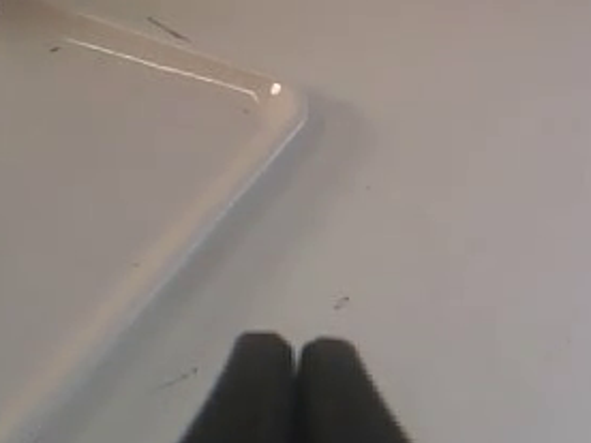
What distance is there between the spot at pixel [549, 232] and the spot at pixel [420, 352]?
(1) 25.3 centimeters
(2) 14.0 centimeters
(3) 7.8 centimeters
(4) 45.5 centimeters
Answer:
(3) 7.8 centimeters
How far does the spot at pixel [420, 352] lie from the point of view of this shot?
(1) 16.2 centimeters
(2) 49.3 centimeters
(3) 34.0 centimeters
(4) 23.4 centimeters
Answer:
(3) 34.0 centimeters
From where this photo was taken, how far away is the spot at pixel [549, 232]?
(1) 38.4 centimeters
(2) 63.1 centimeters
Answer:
(1) 38.4 centimeters
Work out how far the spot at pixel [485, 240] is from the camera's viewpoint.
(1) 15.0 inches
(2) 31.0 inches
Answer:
(1) 15.0 inches
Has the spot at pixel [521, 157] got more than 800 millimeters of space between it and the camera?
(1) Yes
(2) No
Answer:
(2) No
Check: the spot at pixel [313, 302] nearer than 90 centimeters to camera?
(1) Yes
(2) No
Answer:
(1) Yes
